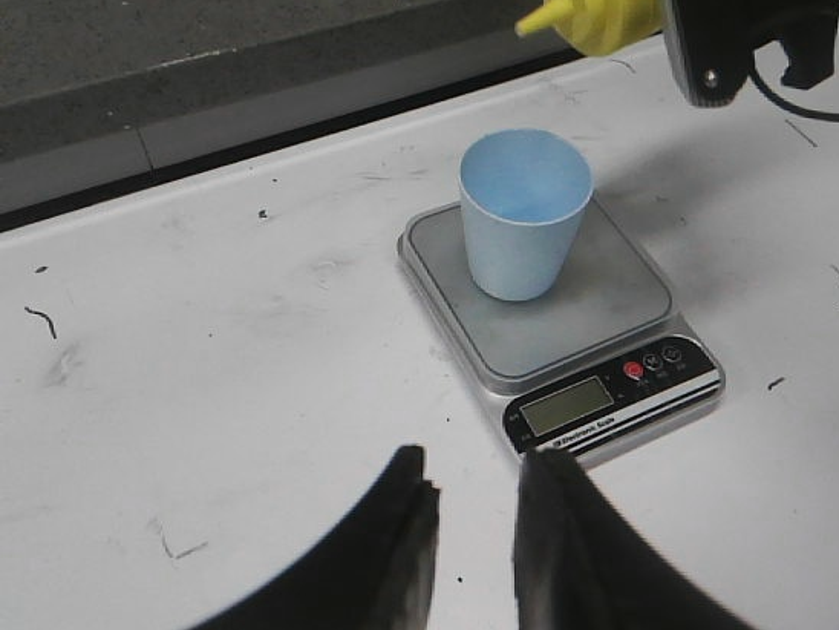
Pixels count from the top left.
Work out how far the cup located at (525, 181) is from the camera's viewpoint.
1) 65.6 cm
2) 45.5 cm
2)
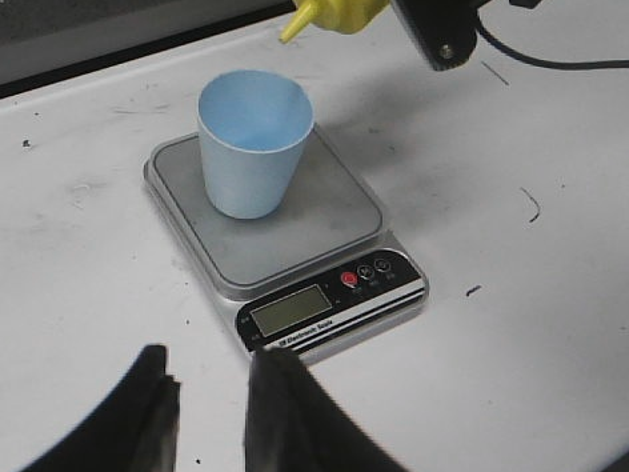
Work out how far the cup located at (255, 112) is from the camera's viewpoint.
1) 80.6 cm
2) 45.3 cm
2)
